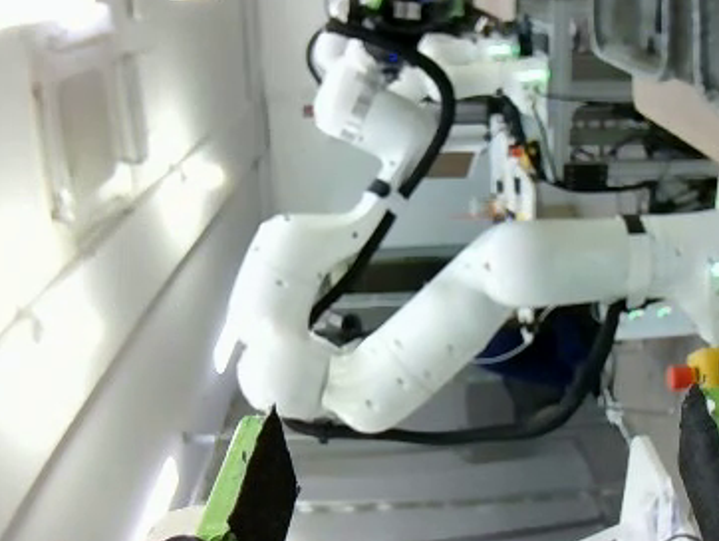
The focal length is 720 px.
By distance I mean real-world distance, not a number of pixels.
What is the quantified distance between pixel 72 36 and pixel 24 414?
144.0 cm

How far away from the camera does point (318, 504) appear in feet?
12.60

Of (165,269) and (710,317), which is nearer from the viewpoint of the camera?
(710,317)

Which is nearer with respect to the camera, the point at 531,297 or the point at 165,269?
the point at 531,297

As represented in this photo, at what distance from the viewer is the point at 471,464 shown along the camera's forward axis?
4.00m

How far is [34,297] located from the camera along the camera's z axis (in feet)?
8.03

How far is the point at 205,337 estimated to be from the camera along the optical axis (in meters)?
4.03

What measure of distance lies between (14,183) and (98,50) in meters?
0.83

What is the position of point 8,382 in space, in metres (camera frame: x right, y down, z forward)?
(-1.186, 0.384, 2.253)

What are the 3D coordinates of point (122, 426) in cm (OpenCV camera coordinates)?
(-103.6, 67.5, 301.3)

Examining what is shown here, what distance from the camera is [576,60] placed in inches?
82.86

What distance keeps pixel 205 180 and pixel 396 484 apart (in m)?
1.99

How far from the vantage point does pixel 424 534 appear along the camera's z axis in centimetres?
372.5

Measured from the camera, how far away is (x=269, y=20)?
199.82 inches

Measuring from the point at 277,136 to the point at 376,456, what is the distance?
8.389 ft

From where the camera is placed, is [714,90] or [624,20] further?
[624,20]

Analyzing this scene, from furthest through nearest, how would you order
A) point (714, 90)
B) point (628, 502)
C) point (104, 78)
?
point (104, 78) > point (628, 502) > point (714, 90)

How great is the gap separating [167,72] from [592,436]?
3134 millimetres

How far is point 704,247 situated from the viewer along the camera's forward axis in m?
0.86

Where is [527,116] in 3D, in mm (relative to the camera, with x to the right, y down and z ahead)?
(552, -511, 2341)

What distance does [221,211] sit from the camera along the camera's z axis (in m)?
4.29

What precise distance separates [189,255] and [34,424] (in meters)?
1.62

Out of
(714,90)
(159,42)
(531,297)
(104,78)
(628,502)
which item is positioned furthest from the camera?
(159,42)
